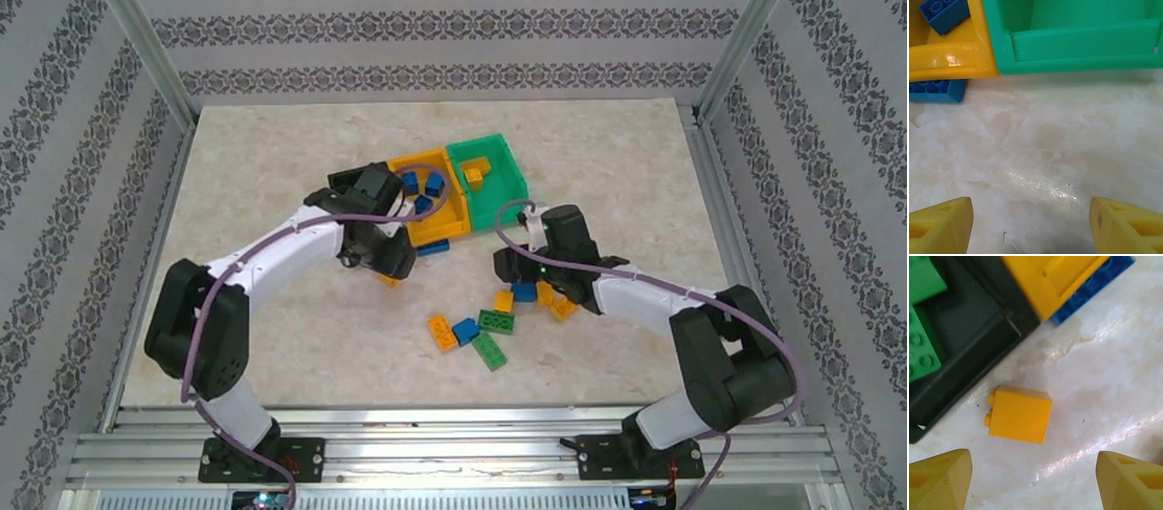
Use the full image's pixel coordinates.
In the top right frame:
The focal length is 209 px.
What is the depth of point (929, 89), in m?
0.19
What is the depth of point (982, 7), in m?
0.13
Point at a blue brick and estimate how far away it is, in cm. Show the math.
Pixel: (946, 13)
Edges: (924, 17), (967, 17)
Span in pixels = 967 − 924 = 43 px
Real span ≈ 4.1 cm
Depth = focal length × real span ÷ span in pixels = 209 × 4.1 ÷ 43 = 19.9 cm
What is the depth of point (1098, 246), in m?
0.08
